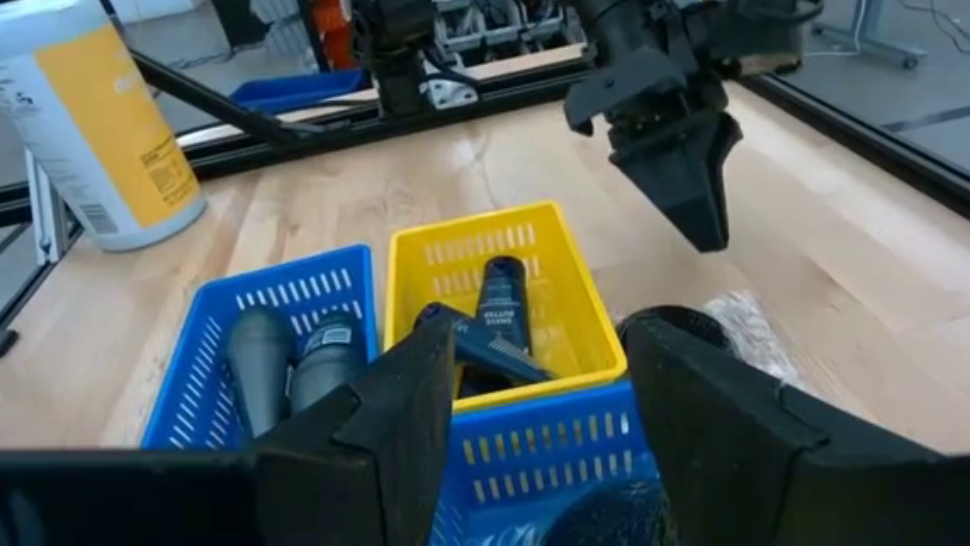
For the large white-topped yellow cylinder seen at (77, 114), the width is 10.7 cm.
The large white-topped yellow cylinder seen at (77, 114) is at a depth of 44.5 cm.
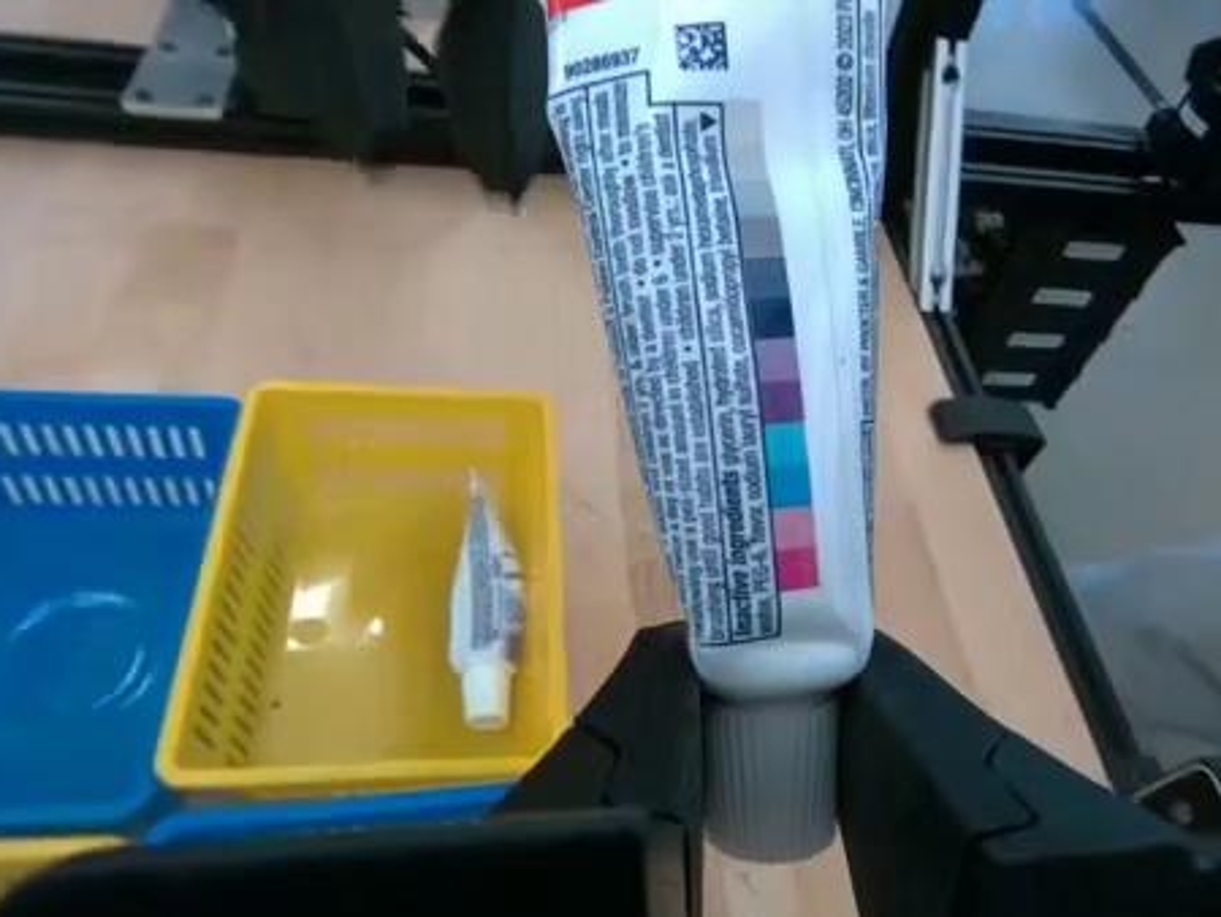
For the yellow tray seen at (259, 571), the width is 11.3 cm.
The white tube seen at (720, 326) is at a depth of 7.7 cm.
